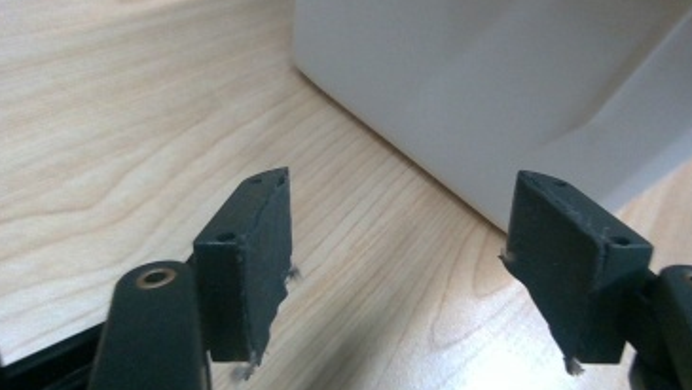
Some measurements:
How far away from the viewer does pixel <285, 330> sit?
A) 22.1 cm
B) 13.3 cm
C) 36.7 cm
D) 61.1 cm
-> B
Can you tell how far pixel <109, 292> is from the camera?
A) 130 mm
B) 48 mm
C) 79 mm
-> A
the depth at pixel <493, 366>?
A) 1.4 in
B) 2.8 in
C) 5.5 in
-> C
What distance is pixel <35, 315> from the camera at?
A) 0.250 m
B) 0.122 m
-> B
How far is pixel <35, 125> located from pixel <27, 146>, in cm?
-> 1.0 cm
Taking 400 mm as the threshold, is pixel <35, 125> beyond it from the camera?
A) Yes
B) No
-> B
